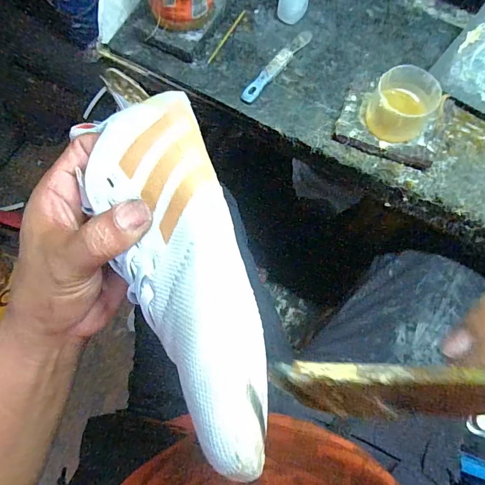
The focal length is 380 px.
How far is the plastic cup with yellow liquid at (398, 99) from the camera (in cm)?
42.1
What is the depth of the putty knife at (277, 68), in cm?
48.1
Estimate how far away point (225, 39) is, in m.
0.495
